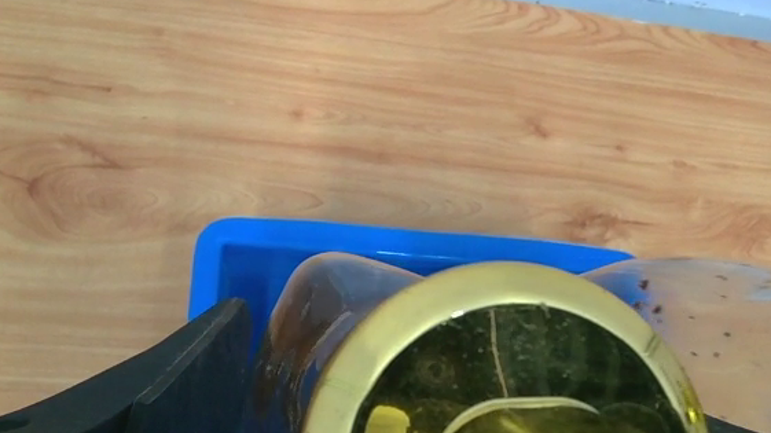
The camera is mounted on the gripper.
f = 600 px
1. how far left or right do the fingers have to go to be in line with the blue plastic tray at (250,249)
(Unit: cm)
Probably 5.2 cm to the left.
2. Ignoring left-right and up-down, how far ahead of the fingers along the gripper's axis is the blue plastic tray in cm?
7.3 cm forward.
